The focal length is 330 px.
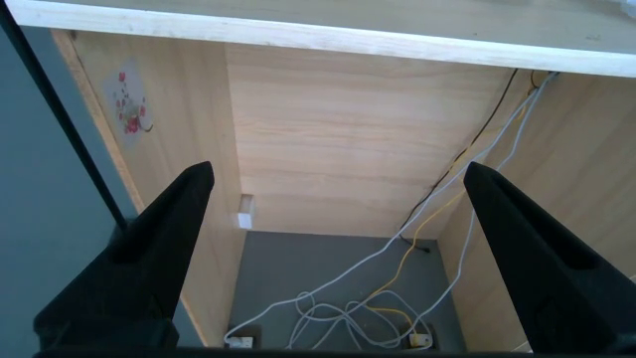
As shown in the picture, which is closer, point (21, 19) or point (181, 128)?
point (21, 19)

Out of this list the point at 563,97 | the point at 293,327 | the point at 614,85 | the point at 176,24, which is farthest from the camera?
the point at 293,327

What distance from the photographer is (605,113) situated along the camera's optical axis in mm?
649

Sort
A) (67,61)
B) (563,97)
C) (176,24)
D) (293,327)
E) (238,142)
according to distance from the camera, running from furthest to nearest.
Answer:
(293,327), (238,142), (563,97), (67,61), (176,24)

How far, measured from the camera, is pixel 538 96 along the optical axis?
0.808m

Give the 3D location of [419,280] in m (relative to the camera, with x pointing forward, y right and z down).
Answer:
(1.191, 0.352, 0.323)

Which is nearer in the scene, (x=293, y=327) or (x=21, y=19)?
(x=21, y=19)

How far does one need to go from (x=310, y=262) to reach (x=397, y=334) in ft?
1.197

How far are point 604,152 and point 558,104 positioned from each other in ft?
0.517

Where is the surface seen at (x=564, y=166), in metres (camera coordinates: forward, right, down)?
(0.734, 0.532, -0.050)

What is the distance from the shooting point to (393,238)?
4.177 feet

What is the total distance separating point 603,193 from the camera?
647 millimetres

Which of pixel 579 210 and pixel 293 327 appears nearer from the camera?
pixel 579 210

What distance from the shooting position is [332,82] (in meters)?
0.812

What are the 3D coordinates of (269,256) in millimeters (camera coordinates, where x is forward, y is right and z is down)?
(1200, -178, 238)

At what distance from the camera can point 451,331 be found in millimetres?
1102

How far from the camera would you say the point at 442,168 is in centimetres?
103.2

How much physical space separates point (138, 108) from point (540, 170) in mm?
840

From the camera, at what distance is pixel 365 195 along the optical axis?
3.659ft

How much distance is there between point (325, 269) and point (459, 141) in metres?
0.609

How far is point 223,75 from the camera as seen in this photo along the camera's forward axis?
0.753 meters

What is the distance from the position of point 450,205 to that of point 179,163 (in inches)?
36.00

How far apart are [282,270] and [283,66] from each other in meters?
0.694
